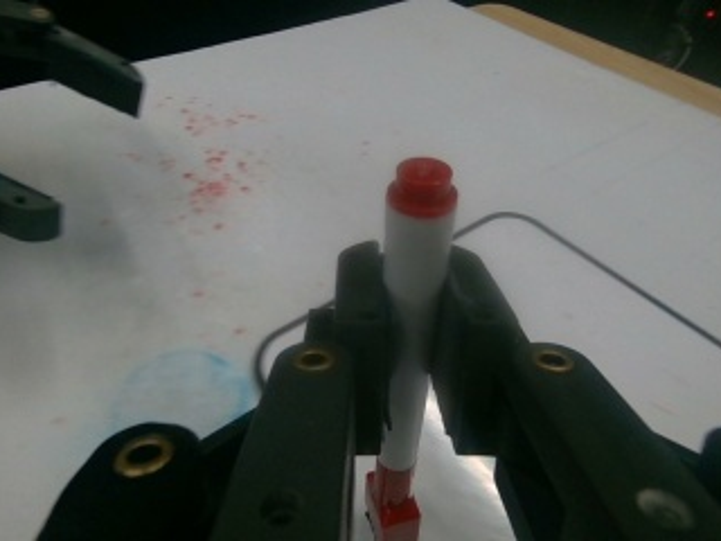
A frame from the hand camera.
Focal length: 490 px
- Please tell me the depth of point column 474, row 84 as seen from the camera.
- 0.364 m
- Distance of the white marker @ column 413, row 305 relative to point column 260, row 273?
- 0.145 m
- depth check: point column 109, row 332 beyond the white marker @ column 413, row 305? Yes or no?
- yes
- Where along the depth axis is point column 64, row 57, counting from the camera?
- 0.190 m
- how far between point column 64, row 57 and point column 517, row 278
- 0.208 m
